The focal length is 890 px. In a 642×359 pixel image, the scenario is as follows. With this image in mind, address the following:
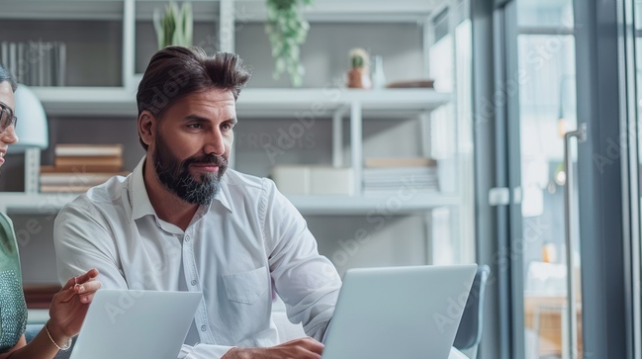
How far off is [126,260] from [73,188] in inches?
65.9

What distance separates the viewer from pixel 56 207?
11.1 feet

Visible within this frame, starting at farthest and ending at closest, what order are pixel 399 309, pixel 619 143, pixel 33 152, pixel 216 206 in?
pixel 33 152 → pixel 619 143 → pixel 216 206 → pixel 399 309

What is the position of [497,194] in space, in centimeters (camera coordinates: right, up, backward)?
(68, -6, -350)

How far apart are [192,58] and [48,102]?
172 centimetres

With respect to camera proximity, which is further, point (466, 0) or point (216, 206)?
point (466, 0)

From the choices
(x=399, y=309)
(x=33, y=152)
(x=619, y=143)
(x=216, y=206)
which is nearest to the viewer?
(x=399, y=309)

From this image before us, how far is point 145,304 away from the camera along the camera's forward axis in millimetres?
1311

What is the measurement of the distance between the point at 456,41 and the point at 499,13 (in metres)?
0.19

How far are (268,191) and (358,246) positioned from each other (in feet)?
6.29

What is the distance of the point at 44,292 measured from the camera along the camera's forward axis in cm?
334

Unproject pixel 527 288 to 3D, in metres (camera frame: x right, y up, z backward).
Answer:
(0.75, -0.40, -3.32)

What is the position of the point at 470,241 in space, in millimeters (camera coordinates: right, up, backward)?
(599, -252, -3645)

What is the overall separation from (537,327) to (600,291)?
71 centimetres

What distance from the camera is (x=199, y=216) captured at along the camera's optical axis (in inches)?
75.9

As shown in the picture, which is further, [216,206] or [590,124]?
[590,124]

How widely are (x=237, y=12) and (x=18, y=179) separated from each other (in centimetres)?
116

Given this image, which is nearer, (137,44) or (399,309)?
(399,309)

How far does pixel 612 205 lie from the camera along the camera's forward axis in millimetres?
2522

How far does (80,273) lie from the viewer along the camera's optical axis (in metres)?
1.74

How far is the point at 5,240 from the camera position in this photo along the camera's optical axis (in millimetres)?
1653

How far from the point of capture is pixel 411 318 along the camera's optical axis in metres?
1.48

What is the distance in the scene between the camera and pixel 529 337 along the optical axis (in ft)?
10.8
